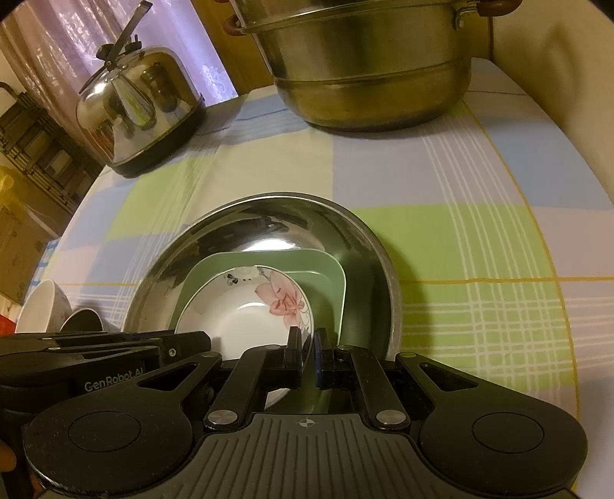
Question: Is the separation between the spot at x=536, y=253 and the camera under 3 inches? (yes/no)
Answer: no

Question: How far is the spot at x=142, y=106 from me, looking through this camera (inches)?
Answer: 12.9 inches

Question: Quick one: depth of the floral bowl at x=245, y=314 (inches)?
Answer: 7.2 inches

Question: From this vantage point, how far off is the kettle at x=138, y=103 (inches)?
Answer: 12.5 inches

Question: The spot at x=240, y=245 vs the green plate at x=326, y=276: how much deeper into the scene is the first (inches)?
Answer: 1.5 inches

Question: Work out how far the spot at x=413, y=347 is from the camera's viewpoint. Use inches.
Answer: 6.3 inches

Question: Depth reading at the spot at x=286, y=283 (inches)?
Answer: 6.8 inches

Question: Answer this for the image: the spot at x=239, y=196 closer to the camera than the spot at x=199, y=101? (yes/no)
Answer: yes

